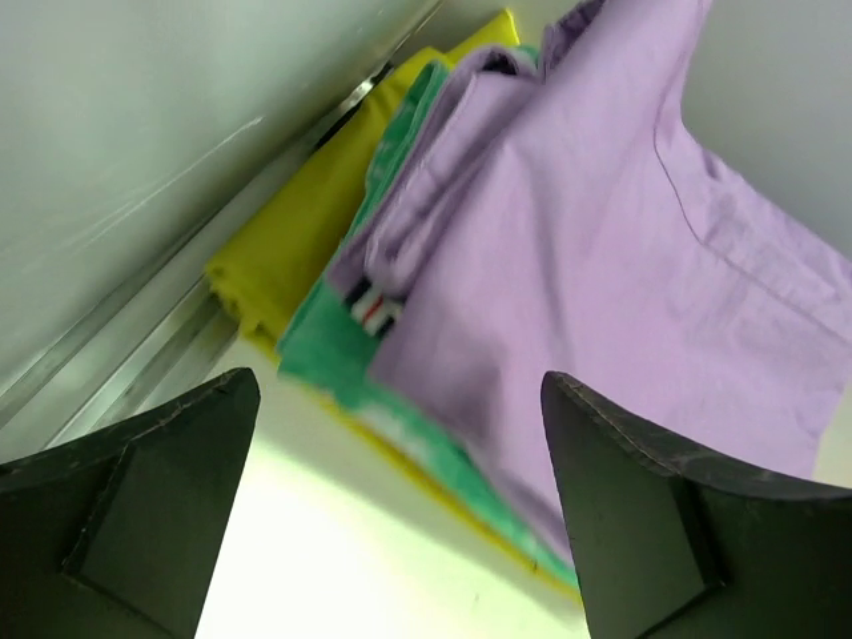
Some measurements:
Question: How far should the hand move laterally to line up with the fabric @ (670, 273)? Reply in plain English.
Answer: Compared with the fingertips, the fabric @ (670, 273) sits off to the side by 14.0 cm right.

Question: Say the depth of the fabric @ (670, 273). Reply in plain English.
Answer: The fabric @ (670, 273) lies at roughly 27.7 cm from the camera.

